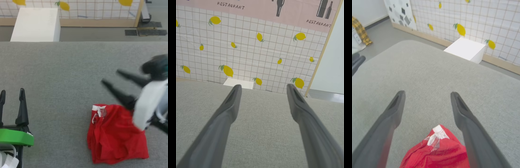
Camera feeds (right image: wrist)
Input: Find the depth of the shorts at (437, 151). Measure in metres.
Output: Close to 0.213 m.
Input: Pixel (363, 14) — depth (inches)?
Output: The camera is 61.7 in from pixel (363, 14).
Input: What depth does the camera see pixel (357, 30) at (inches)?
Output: Pixel (357, 30) sits about 50.0 in away.
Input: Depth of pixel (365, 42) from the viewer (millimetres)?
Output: Pixel (365, 42) sits about 1376 mm away.
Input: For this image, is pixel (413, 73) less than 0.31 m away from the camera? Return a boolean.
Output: false
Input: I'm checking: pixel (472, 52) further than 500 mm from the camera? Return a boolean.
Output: true
